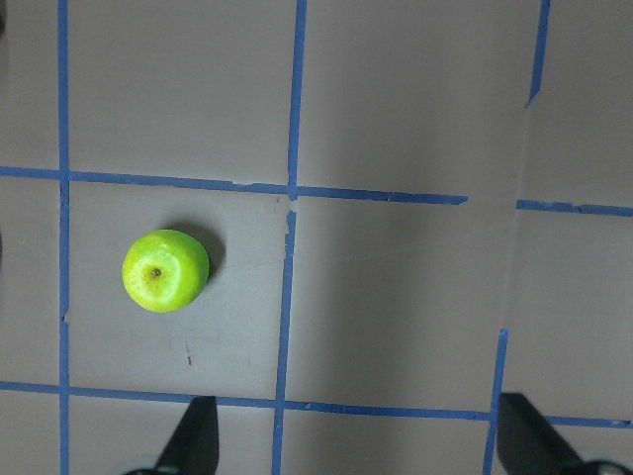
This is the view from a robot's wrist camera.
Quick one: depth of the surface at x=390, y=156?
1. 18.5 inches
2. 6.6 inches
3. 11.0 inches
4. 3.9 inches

1. 18.5 inches

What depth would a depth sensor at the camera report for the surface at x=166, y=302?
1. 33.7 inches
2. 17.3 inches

2. 17.3 inches

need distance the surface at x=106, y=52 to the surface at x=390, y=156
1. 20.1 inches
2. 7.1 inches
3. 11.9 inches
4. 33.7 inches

3. 11.9 inches

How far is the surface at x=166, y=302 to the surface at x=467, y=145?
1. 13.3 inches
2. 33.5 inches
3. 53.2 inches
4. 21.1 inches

1. 13.3 inches

